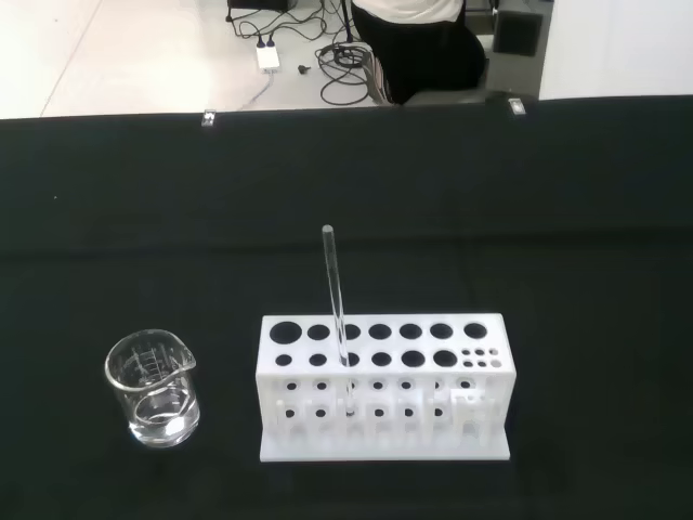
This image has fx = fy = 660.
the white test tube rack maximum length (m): 0.227
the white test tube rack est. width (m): 0.133
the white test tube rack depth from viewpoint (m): 0.592
